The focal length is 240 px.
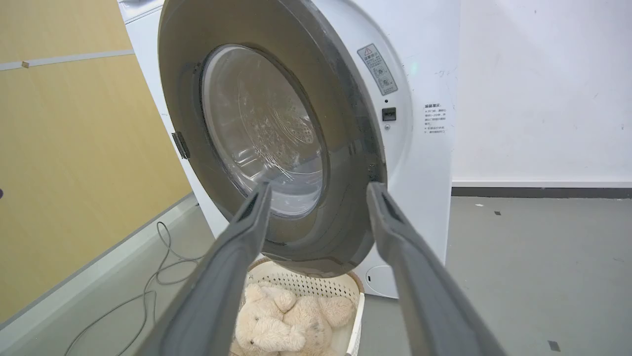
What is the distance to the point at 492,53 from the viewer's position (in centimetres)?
70.5

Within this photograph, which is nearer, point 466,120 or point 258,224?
point 258,224

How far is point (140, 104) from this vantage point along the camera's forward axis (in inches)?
41.10

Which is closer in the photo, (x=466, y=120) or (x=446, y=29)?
(x=446, y=29)

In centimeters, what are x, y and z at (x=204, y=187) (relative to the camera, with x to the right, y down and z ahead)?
(-26.5, 2.6, 57.2)

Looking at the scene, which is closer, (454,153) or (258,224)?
(258,224)

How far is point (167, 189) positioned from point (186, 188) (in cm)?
10.1

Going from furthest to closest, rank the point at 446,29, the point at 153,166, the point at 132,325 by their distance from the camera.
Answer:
the point at 153,166 > the point at 132,325 > the point at 446,29

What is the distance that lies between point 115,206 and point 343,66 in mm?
1154

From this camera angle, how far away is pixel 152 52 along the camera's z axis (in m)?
0.48

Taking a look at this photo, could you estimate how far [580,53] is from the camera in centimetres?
63.7

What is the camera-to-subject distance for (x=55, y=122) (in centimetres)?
78.1

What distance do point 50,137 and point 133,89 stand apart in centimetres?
36.5

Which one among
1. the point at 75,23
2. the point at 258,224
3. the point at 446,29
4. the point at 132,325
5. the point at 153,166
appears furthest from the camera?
the point at 153,166

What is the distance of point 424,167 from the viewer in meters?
0.41

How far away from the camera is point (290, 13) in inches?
8.34

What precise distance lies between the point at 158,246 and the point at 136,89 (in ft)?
2.28

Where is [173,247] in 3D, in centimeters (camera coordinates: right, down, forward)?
(-60.3, 30.0, 100.6)

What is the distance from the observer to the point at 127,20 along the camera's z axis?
0.49 metres

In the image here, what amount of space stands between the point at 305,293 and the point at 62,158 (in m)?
0.96

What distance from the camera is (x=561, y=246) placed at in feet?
2.17

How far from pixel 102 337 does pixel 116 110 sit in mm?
826

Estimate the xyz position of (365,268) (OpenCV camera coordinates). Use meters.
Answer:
(0.117, 0.218, 0.569)
